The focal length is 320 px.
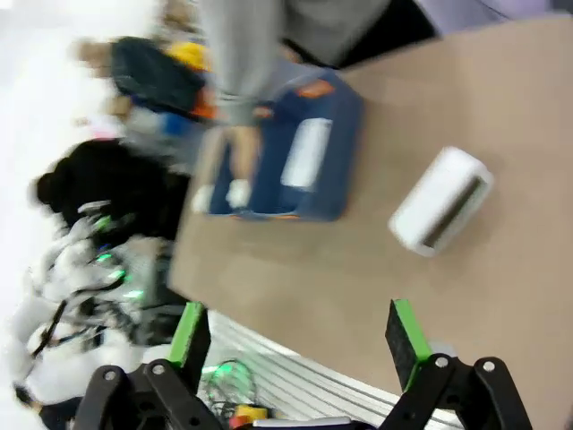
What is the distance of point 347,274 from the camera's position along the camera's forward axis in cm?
52.2

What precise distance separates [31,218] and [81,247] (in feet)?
13.396

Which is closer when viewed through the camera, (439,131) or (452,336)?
(452,336)

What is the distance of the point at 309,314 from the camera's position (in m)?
0.563

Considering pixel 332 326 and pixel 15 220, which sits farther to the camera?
pixel 15 220

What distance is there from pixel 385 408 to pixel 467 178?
0.460m

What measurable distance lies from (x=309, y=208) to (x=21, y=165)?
4.961m

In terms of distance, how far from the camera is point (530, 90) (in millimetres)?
332

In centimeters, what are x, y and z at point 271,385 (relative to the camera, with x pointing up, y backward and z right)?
(-43.8, -78.8, -4.0)

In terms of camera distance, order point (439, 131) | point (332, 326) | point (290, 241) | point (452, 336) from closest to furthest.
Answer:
point (452, 336)
point (439, 131)
point (332, 326)
point (290, 241)

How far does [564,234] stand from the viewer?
0.903ft

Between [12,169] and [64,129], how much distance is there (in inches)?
41.09

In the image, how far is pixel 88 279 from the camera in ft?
3.035

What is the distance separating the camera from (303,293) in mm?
590

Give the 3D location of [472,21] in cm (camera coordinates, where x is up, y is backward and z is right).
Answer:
(110.7, -135.6, 103.2)

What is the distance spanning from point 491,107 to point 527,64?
0.095 meters

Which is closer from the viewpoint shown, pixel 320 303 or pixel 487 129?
pixel 487 129

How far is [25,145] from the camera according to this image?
354.7 cm

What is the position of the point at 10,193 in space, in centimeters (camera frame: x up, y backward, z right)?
(39.4, -338.8, -391.3)

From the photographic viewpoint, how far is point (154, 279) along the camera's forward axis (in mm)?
1957

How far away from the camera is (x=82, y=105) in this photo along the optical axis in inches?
165.92

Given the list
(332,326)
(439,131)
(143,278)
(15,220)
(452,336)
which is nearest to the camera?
(452,336)

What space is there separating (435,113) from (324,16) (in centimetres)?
34.5
